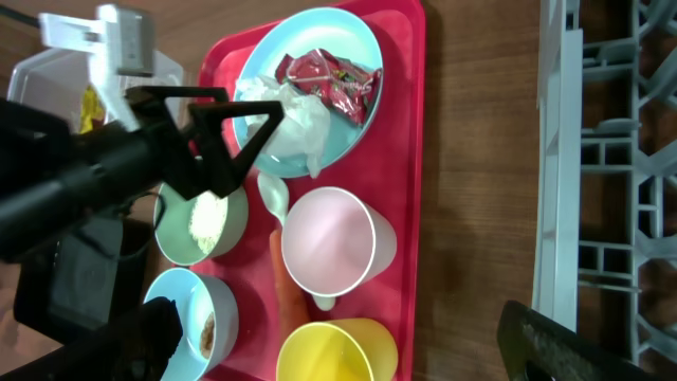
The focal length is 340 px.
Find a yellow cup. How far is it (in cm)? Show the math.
Location: (336, 349)
Edges: (280, 349), (396, 349)
Size in pixels = 396 - 280 = 116 px
Actual size ~ 9.2 cm
Distance = focal length * actual size / size in pixels = 340 * 9.2 / 116 = 27.0 cm
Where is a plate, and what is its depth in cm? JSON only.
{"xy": [325, 28], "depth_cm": 37.4}
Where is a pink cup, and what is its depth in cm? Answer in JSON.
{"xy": [340, 241], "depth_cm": 30.9}
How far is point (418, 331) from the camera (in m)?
0.285
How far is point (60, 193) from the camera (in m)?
0.213
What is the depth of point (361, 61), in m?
0.350
